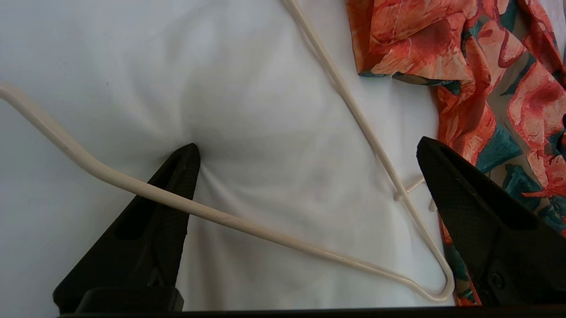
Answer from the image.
Let me know the depth of the surface at (x=324, y=234). Round it.
12 cm
What is the Euclidean distance between the surface at (x=324, y=234) and the surface at (x=205, y=112)? Round it.
7 cm
Which object, the surface at (x=410, y=200) or the surface at (x=238, y=46), has more distance to the camera?
The surface at (x=410, y=200)
